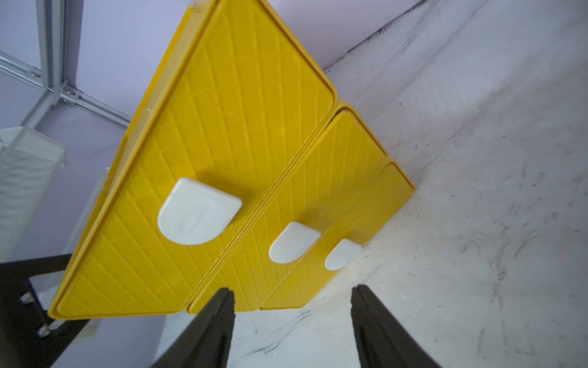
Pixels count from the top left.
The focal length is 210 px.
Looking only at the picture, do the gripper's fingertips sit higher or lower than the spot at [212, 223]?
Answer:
lower
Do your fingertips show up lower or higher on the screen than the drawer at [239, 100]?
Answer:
lower
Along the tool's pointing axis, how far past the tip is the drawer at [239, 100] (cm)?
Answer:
3.9 centimeters
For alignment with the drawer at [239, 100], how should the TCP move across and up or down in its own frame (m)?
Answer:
left: 0.025 meters / up: 0.076 meters
